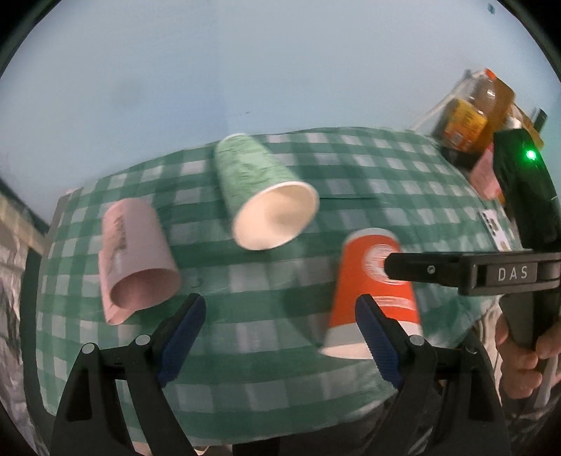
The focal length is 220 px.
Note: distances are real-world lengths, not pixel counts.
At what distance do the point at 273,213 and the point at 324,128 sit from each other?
0.232m

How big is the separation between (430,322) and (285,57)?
39.7 centimetres

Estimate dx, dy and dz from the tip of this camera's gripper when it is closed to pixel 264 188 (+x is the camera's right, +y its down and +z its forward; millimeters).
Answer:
(-12, -73, 38)

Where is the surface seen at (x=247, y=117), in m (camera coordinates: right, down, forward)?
(-0.051, -0.190, 0.304)

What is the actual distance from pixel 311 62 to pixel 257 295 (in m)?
0.326

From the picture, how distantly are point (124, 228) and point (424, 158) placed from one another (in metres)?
0.515

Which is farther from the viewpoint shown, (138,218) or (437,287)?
(437,287)

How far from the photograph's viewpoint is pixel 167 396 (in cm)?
14.4

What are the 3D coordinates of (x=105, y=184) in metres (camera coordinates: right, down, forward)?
(-0.297, -0.090, 0.272)

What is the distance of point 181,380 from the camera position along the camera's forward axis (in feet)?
0.513

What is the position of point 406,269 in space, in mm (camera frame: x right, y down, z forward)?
(83, 21, 121)

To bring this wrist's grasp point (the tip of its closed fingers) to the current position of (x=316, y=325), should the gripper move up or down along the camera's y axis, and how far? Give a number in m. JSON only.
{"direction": "down", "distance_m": 0.051}

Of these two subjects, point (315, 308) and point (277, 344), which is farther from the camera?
point (315, 308)

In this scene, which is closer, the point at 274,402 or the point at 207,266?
the point at 274,402

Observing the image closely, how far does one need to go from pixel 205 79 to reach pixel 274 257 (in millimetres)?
257

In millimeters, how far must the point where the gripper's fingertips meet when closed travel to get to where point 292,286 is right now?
87

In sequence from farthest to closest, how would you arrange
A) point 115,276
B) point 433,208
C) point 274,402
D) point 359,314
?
point 433,208 > point 274,402 > point 115,276 > point 359,314

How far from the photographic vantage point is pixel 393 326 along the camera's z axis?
0.078 m

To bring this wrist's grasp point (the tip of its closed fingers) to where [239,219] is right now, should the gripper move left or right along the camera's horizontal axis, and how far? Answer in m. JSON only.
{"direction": "left", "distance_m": 0.033}

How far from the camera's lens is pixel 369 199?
282 millimetres

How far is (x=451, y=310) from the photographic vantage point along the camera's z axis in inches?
7.92

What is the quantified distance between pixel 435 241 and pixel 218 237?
0.296m

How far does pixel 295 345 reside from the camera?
0.605ft

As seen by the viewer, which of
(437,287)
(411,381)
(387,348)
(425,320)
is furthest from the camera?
(437,287)

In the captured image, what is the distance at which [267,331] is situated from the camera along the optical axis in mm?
190

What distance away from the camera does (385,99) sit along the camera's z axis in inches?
12.50

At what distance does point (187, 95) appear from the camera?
0.781 feet
